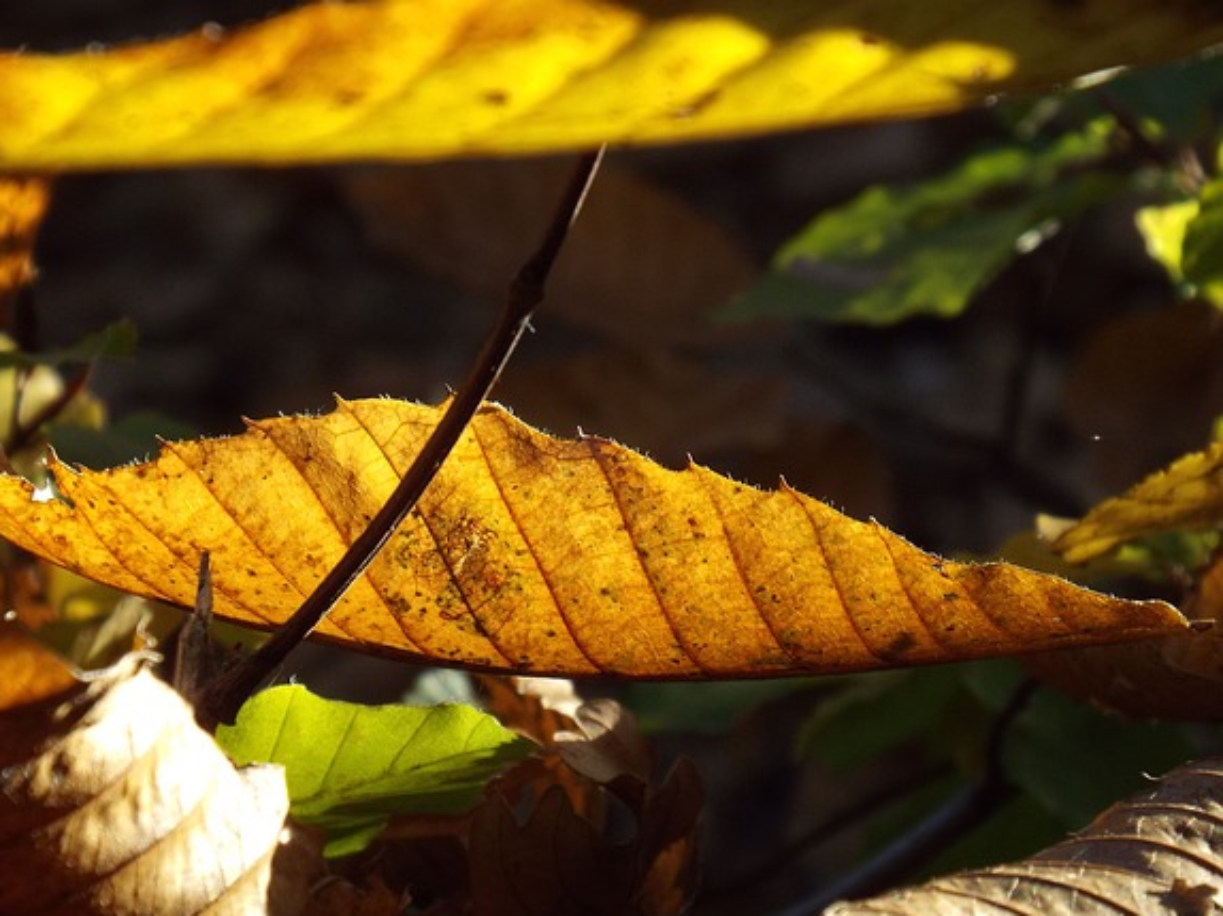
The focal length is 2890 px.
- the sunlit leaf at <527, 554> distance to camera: 0.332 m
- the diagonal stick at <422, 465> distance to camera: 0.320 m
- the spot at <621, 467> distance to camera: 0.326 m
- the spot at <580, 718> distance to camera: 0.356 m
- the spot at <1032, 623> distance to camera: 0.323 m
